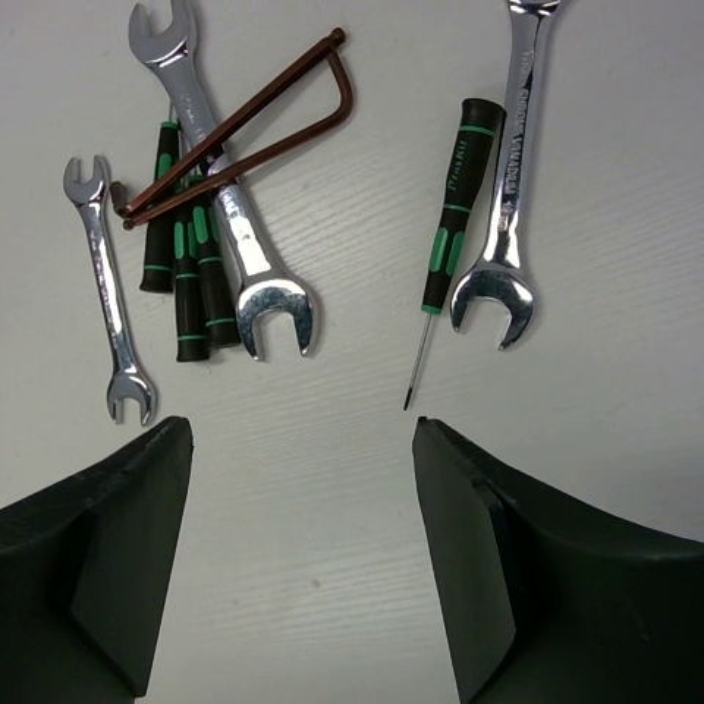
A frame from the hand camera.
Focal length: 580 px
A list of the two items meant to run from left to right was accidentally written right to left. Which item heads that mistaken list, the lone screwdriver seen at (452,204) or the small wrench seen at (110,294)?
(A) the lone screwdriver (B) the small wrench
(A)
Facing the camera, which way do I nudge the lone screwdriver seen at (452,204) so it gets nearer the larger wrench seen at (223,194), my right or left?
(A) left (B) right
(B)
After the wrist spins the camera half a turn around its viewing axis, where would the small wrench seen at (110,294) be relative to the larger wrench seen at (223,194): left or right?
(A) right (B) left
(A)
